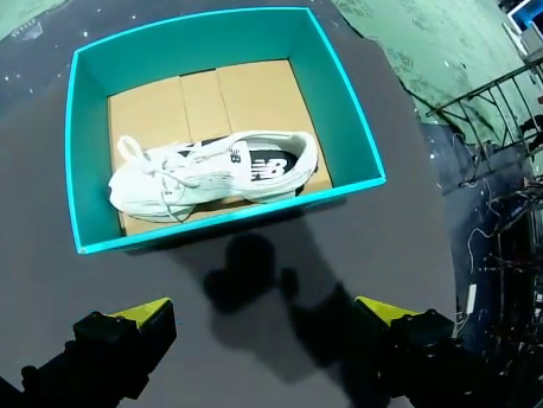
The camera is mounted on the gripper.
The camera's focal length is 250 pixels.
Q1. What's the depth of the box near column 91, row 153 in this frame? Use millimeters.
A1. Roughly 281 mm

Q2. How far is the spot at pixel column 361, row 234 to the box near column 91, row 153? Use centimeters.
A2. Roughly 44.7 cm

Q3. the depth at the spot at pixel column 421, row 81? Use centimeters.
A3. Roughly 155.5 cm

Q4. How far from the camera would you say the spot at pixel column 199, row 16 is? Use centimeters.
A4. Roughly 27.5 cm

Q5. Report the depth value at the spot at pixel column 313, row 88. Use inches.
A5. Roughly 15.0 in

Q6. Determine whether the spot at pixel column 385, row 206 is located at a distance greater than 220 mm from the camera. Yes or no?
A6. Yes

